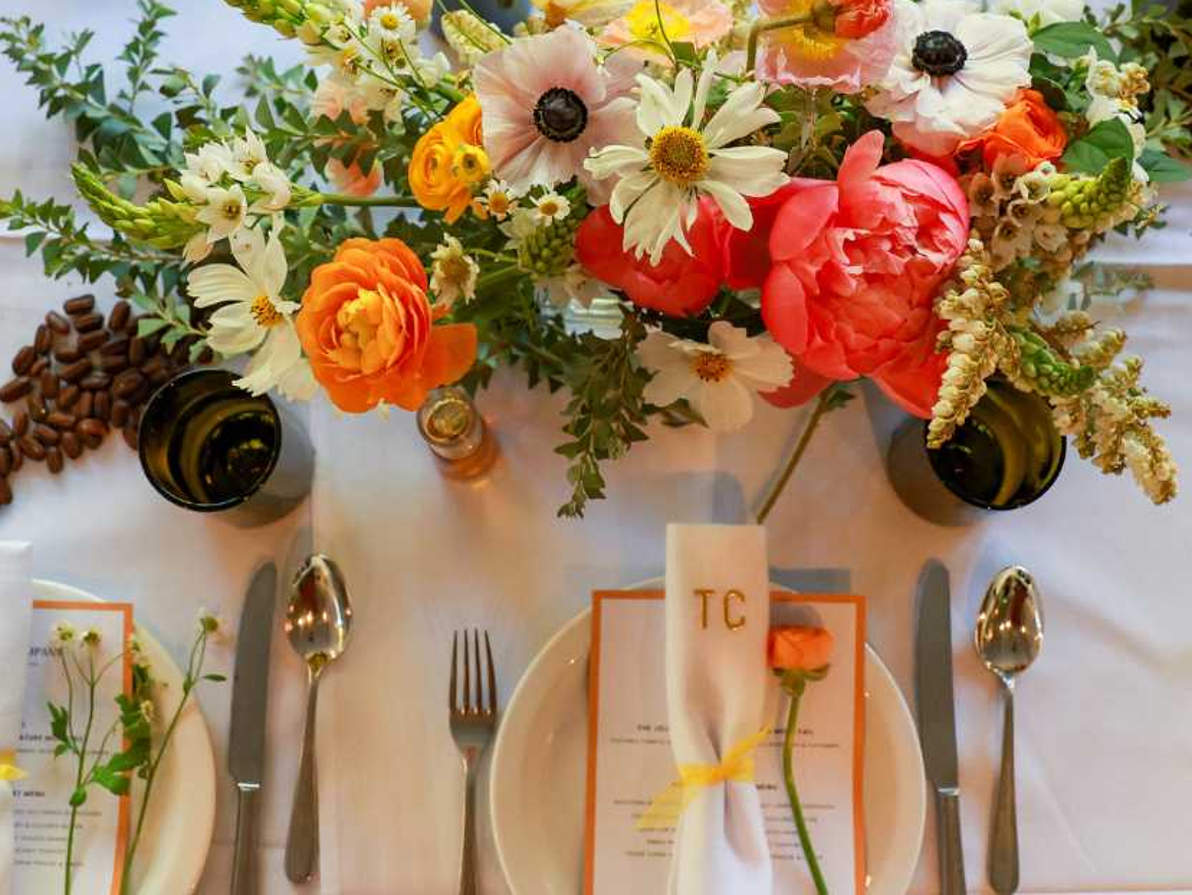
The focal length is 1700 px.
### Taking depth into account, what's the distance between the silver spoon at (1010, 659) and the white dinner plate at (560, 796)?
9.9 in.

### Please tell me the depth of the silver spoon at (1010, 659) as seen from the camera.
36.2 in.

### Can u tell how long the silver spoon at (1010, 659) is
7.0 in.

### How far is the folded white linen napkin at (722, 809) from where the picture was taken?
33.4 in.

